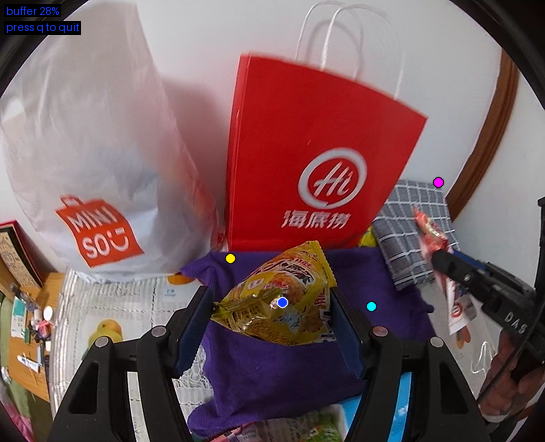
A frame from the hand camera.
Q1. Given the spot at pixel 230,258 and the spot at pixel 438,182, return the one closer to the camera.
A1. The spot at pixel 230,258

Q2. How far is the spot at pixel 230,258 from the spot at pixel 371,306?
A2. Approx. 23.0 cm

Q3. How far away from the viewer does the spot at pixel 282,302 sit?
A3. Approx. 9.3 cm

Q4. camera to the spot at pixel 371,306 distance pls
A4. Approx. 29.2 cm

